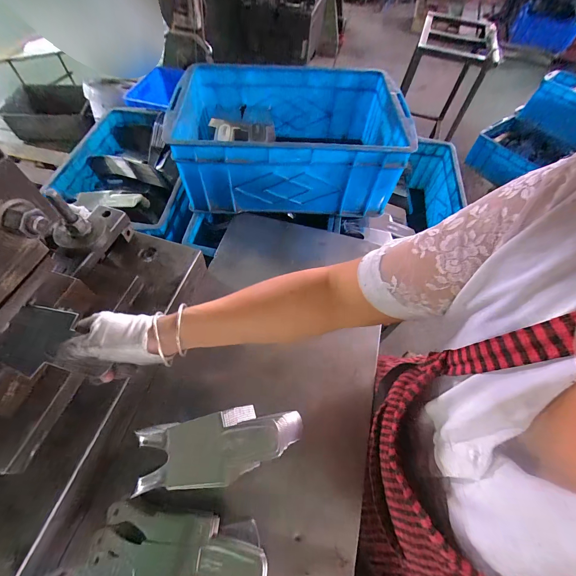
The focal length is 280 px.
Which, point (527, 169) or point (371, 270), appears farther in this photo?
point (527, 169)

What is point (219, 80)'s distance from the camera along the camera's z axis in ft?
2.05

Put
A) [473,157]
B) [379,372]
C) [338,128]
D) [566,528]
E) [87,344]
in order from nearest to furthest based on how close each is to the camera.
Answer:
[566,528], [87,344], [379,372], [338,128], [473,157]

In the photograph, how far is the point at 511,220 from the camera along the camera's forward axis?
191 millimetres

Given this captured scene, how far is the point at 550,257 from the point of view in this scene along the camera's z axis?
6.77 inches

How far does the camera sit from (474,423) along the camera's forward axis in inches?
8.28

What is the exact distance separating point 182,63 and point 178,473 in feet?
5.58

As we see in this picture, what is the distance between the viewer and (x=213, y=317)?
0.30 metres

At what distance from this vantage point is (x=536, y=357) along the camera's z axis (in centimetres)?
17.5

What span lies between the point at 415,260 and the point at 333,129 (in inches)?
25.23

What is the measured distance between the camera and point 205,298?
537 millimetres

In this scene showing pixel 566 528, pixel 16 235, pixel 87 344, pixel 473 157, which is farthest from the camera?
pixel 473 157

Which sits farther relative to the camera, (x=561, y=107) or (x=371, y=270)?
(x=561, y=107)

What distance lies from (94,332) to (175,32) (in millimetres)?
1556

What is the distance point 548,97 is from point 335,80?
4.262 ft

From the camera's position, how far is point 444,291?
9.16 inches

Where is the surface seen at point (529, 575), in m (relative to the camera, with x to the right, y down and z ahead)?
(0.138, 0.165, 0.164)

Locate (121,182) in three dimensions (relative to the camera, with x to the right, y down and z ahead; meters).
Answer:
(-0.467, -0.295, 0.763)

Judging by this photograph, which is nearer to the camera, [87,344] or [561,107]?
[87,344]

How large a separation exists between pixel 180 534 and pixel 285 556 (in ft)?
0.44

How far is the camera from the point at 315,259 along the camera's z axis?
584 mm

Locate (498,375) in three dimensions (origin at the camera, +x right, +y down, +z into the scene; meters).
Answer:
(0.148, 0.061, 0.198)

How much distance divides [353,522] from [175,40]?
70.58 inches
